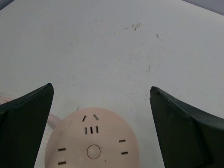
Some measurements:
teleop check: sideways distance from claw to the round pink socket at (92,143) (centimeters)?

It's 1.0 cm left.

